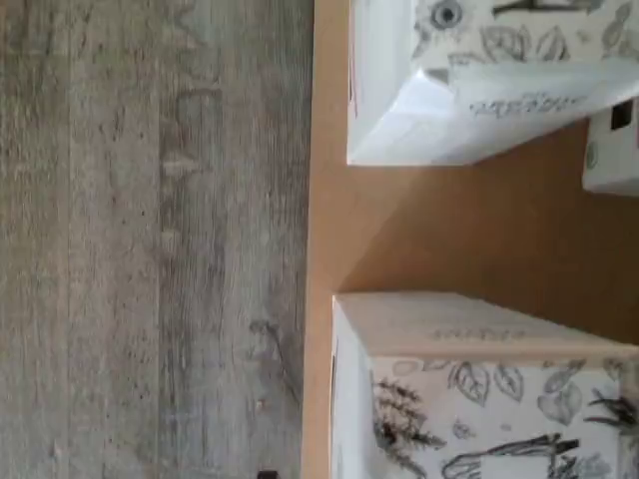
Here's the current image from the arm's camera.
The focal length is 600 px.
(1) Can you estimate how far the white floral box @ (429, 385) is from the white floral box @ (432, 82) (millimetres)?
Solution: Straight line: 70 millimeters.
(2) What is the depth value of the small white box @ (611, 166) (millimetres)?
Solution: I'd estimate 289 millimeters.
